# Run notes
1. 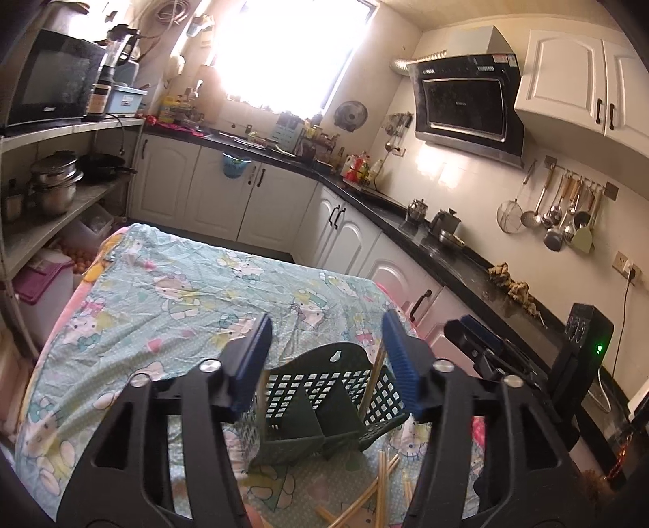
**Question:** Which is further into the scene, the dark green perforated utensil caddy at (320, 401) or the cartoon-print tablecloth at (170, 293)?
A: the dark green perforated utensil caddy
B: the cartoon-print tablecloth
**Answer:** B: the cartoon-print tablecloth

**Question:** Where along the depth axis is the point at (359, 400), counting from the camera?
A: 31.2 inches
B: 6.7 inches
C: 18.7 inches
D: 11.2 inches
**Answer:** D: 11.2 inches

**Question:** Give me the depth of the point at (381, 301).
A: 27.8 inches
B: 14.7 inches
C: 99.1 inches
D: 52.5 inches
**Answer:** A: 27.8 inches

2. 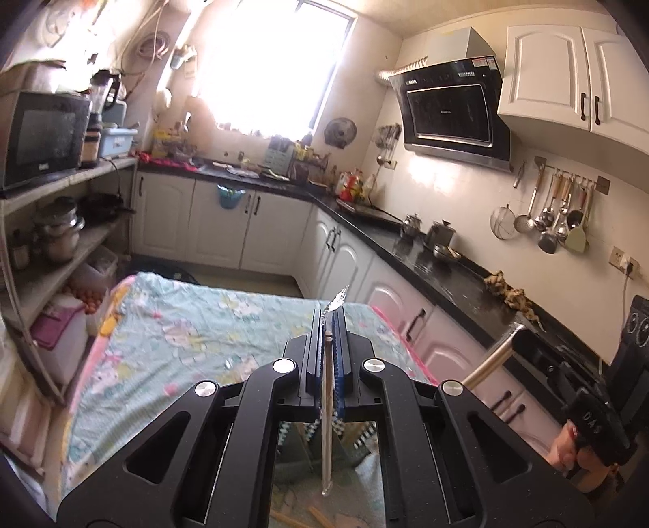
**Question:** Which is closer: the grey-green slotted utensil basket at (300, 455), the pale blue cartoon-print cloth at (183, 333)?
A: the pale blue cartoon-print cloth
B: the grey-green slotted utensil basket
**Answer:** B: the grey-green slotted utensil basket

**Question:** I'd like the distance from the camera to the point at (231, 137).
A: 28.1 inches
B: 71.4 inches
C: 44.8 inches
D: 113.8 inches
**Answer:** B: 71.4 inches

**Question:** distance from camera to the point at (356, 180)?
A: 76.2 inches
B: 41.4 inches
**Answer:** A: 76.2 inches

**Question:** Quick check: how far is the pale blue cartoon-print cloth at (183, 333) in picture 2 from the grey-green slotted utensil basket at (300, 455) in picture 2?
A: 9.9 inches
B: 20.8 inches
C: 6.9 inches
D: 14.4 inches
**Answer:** D: 14.4 inches

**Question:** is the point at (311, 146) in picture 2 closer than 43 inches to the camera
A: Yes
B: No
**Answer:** B: No

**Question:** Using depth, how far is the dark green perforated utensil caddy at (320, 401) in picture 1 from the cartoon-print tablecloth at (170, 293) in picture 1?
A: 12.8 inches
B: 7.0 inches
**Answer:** A: 12.8 inches

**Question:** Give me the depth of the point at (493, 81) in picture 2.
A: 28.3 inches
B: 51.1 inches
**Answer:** A: 28.3 inches

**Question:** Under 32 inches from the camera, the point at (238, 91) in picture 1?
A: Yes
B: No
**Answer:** B: No

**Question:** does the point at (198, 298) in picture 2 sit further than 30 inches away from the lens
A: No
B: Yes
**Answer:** A: No

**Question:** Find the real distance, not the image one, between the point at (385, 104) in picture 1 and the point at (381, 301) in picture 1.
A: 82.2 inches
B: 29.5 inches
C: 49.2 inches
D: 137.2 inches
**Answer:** A: 82.2 inches

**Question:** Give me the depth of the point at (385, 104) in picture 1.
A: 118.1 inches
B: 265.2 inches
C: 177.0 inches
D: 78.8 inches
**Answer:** D: 78.8 inches

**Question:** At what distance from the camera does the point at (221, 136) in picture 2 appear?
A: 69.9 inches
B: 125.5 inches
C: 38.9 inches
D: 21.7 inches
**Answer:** A: 69.9 inches

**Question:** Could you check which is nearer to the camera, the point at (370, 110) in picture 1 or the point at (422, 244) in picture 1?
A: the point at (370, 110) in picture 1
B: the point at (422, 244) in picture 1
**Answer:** B: the point at (422, 244) in picture 1

